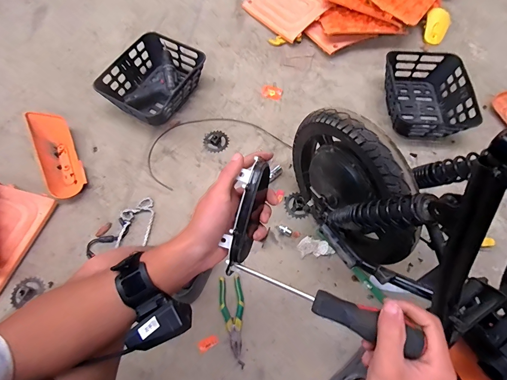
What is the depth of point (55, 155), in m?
0.924
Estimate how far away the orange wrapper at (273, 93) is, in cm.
109.7
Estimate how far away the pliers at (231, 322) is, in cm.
76.5
